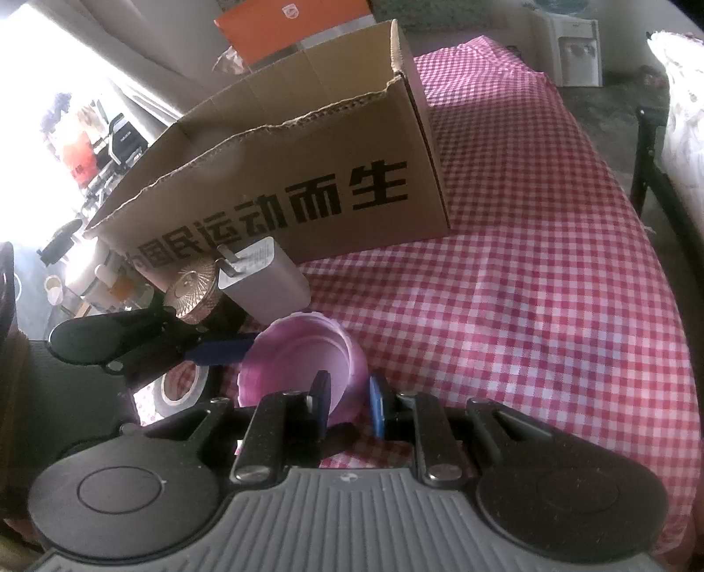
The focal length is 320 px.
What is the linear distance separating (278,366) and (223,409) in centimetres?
8.5

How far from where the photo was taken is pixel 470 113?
0.269 metres

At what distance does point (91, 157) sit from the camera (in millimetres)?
1256

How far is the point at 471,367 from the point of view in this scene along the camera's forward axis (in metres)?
0.151

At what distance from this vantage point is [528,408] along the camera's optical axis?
0.127 meters

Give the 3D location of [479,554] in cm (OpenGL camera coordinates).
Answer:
(1.9, -3.8, -3.5)

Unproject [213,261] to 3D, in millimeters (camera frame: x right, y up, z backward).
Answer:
(-96, 27, -217)

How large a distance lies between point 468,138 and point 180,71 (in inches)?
49.23

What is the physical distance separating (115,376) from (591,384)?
213 millimetres

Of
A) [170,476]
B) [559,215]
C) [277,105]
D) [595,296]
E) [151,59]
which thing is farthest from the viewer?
[151,59]

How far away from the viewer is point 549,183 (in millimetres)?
189

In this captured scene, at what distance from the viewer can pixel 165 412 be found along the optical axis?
19.5 cm

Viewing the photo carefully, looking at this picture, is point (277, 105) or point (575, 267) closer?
point (575, 267)

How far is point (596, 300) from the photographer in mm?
137

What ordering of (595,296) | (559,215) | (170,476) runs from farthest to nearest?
1. (559,215)
2. (595,296)
3. (170,476)

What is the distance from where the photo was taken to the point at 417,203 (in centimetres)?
17.9

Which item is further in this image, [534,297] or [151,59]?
[151,59]

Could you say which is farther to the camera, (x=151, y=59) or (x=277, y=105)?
(x=151, y=59)

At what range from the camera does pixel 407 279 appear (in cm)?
19.5

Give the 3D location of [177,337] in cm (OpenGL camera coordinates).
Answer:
(-9.0, -2.0, -15.4)

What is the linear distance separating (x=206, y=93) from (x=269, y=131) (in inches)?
49.99

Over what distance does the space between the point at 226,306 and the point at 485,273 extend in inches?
6.65

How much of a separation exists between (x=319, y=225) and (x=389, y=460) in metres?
0.142
